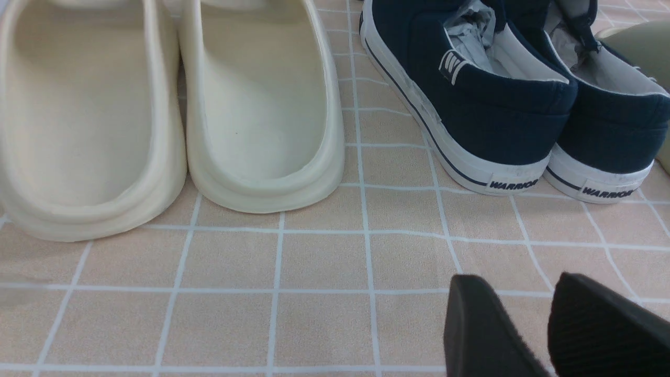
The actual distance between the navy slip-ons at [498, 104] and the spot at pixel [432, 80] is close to 6 centimeters.
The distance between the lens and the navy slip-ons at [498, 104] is 31 centimeters.
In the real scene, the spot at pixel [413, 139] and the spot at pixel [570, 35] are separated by 15 centimeters, point to point.
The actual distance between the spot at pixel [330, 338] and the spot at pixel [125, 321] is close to 11 centimeters.
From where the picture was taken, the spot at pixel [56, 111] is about 34 centimeters away.
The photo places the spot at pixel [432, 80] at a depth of 35 centimeters.
